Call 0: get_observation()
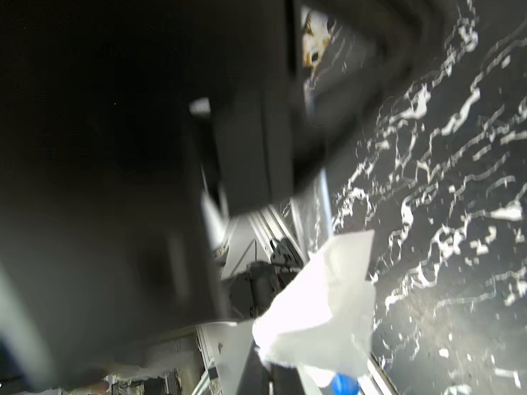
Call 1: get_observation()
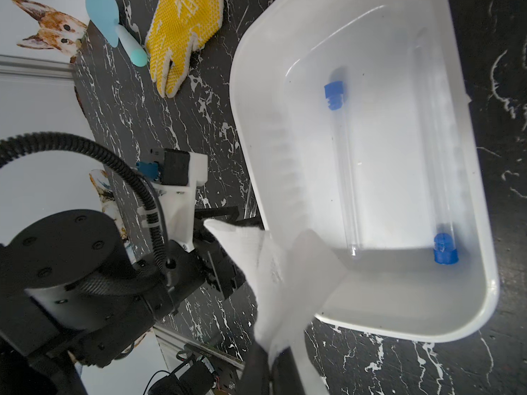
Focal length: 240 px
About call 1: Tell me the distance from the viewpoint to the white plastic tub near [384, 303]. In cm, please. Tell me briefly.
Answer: Roughly 19.4 cm.
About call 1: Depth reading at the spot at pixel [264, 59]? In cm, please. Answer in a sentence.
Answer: I'd estimate 21.4 cm.
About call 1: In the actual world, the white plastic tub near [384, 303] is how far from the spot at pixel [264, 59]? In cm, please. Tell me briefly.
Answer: Around 22.4 cm.
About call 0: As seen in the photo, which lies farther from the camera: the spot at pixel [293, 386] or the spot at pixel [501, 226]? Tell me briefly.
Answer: The spot at pixel [501, 226], I'd say.
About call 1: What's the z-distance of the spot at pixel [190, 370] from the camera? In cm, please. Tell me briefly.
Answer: Around 51.3 cm.
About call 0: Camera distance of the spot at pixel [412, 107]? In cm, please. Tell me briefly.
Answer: Around 32.1 cm.
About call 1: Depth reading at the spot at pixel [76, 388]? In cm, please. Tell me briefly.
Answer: Roughly 16.0 cm.
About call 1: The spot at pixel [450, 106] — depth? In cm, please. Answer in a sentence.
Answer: The camera is 16.5 cm from the spot at pixel [450, 106].
